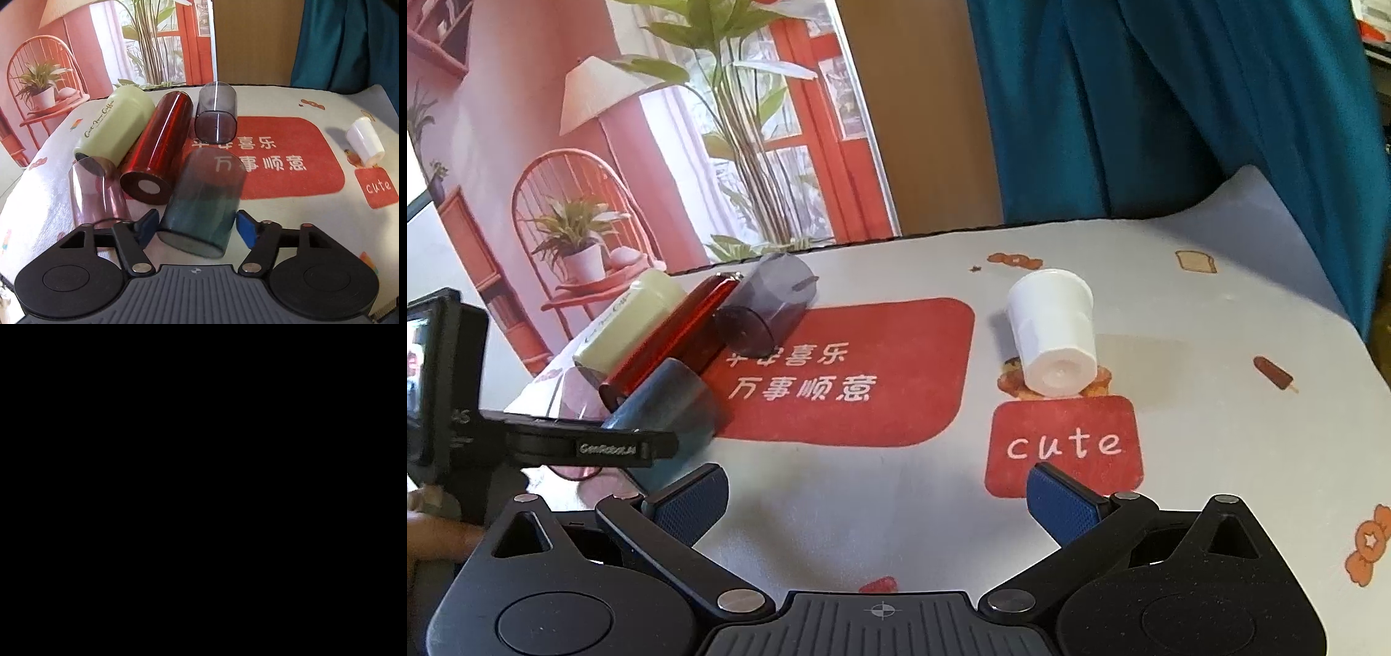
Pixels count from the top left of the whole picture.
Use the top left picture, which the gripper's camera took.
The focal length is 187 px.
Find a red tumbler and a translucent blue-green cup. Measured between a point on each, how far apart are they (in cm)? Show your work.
Red tumbler: at (159, 147), depth ≈ 20.8 cm
Translucent blue-green cup: at (202, 202), depth ≈ 13.0 cm
Difference in the image plane ≈ 6.6 cm
Depth difference = 20.8 - 13.0 = 7.8 cm
Total distance = √(difference in the image plane² + depth difference²) = √(6.6² + 7.8²) = 10.2 cm
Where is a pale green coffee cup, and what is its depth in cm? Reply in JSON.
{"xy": [117, 124], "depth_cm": 23.2}
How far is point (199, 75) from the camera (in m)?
0.606
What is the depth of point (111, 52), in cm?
49.5
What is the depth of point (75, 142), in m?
0.326
